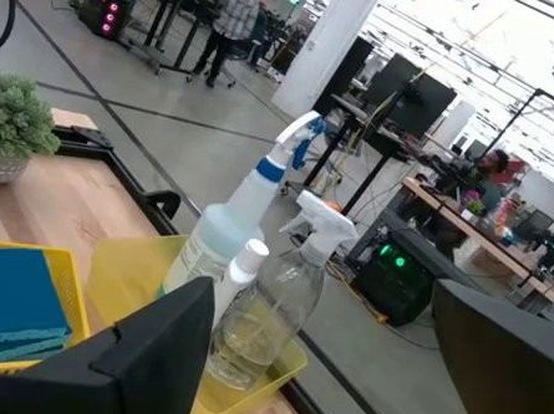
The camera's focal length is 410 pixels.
[request] Should the end effector go left or right so it's aligned with the blue sponge at <16, 306>?
[reply] Left
[request] In the wrist image, what vertical offset does the blue sponge at <16, 306> have from the end effector's pointing axis? Use metres. No need to be exact.
[reply] 0.14 m down
[request] Distance the end effector must still advance to come level with the blue sponge at <16, 306>? Use metres. No need to be exact.
[reply] 0.21 m
